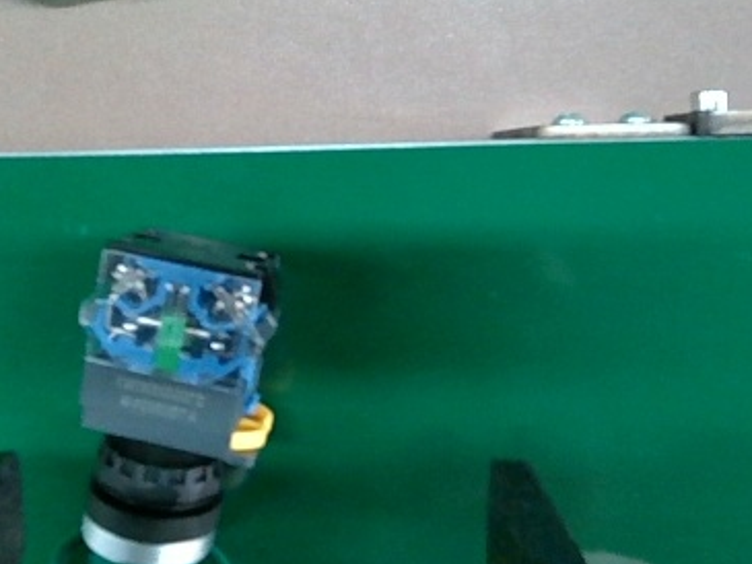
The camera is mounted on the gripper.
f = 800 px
Seen from my wrist camera, is the green-capped button at (176, 350) above or below my line, and how far, in inches?
1.1 in up

How far across, left or right, is the green-capped button at (176, 350) from the jaws, in inches?
0.6 in left

